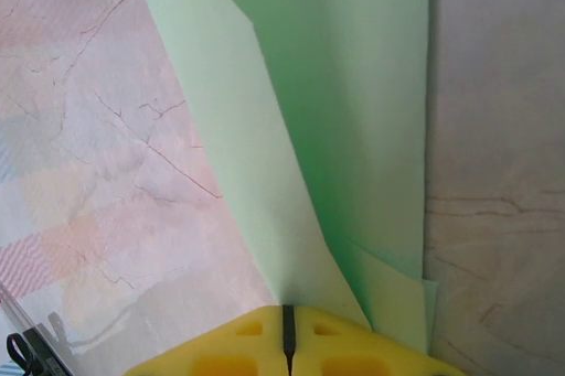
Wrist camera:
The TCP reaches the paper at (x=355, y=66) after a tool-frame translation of 0.9 centimeters right, 5.8 centimeters up and 0.6 centimeters back.
